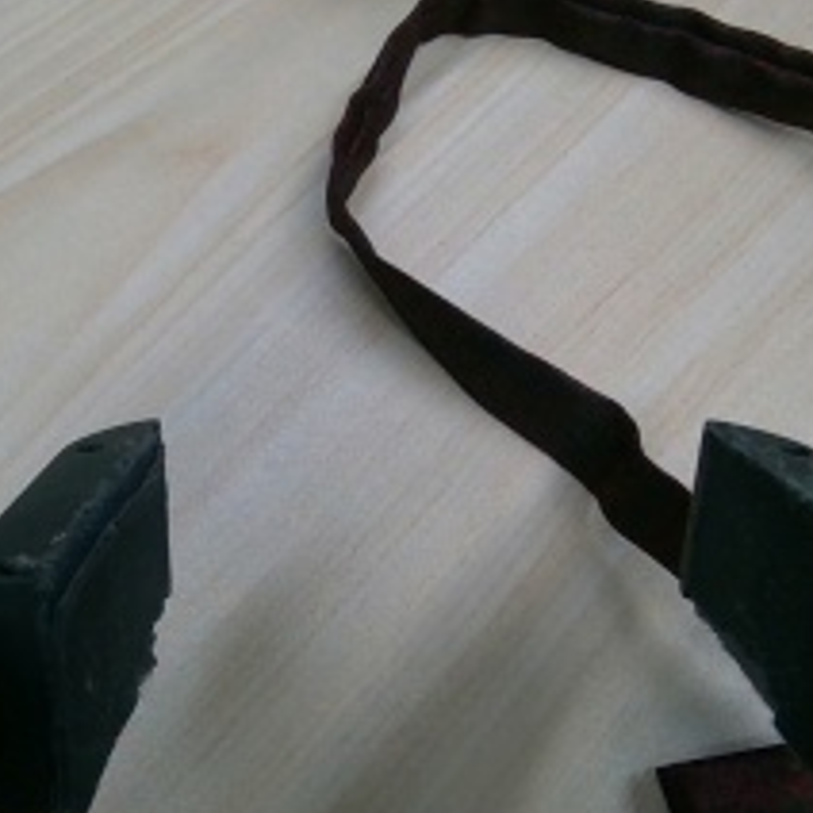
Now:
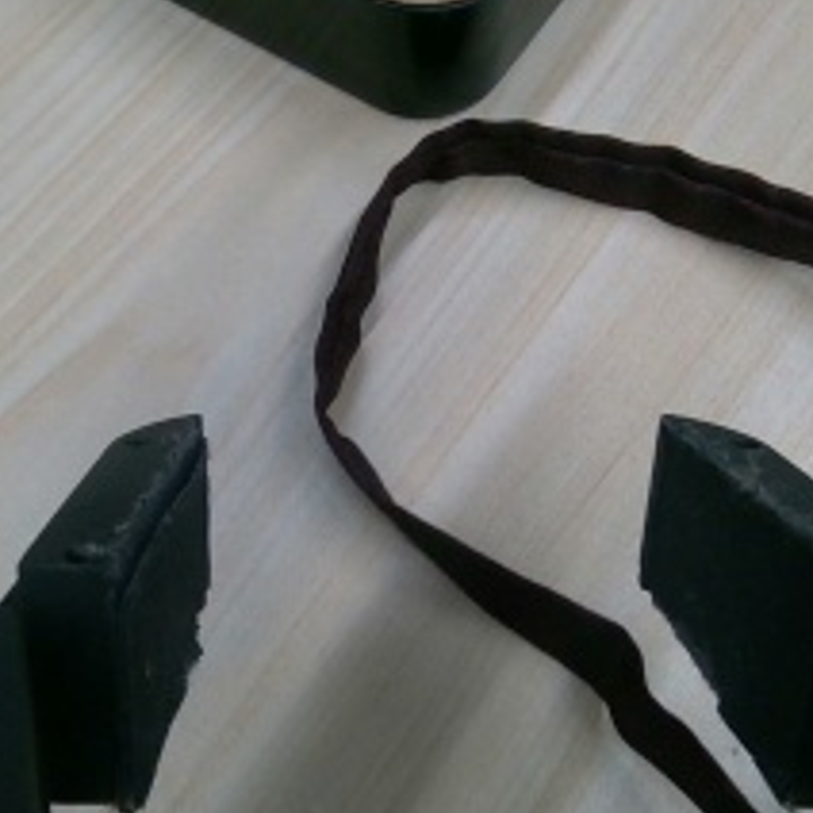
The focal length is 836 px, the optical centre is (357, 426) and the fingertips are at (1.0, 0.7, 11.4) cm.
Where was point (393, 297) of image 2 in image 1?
[412, 124]
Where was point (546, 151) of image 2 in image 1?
[573, 6]
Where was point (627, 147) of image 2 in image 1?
[650, 7]
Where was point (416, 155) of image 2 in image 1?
out of view
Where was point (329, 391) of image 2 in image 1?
[343, 190]
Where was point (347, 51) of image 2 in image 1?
out of view
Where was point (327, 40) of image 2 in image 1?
out of view
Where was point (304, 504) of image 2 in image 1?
[308, 290]
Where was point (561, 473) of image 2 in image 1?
[565, 290]
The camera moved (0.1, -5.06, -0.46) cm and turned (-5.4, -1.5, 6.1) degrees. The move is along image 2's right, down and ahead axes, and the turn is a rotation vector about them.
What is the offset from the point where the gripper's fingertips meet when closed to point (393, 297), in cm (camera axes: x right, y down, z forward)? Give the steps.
Match in image 1: (412, 124)
Lens distortion: small
With the camera's turn undone = (412, 124) rotated by (5.4, 1.5, -6.1) degrees = (399, 25)
Parallax in y = 25 - 297 = -272 px
Pixels from centre = 25 - 426 = -401 px
Depth = (focal length * move down - pixels from centre * move ahead) / parallax = (836 * (-5.06) - (-401) * (-0.46)) / (-272) = (-4230.16 - 184.46) / (-272) = -4414.62 / (-272) = 16.2 cm
Right of the camera = (x - centre x) * depth / focal length = (393 - 357) * 16.2 / 836 = 0.7 cm
Down from the camera = (y - centre y) * depth / focal length = (297 - 426) * 16.2 / 836 = -2.5 cm
From the fingertips = (right, down, depth) - fingertips = (0.7, -2.5, 16.2) - (1.0, 0.7, 11.4) = (-0.3, -3.2, 4.8) cm
Between the fingers? no
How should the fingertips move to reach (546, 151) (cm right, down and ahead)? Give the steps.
Match in image 1: (573, 6)
Lens distortion: small
With the camera's turn undone = (573, 6) rotated by (5.4, 1.5, -6.1) degrees = (556, -125)
Parallax in y = -125 - 151 = -276 px
Pixels from centre = -125 - 426 = -551 px
Depth = (focal length * move down - pixels from centre * move ahead) / parallax = (836 * (-5.06) - (-551) * (-0.46)) / (-276) = (-4230.16 - 253.46) / (-276) = -4483.62 / (-276) = 16.2 cm
Right of the camera = (x - centre x) * depth / focal length = (546 - 357) * 16.2 / 836 = 3.7 cm
Down from the camera = (y - centre y) * depth / focal length = (151 - 426) * 16.2 / 836 = -5.3 cm
From the fingertips = (right, down, depth) - fingertips = (3.7, -5.3, 16.2) - (1.0, 0.7, 11.4) = (2.7, -6.0, 4.8) cm
Between the fingers? no
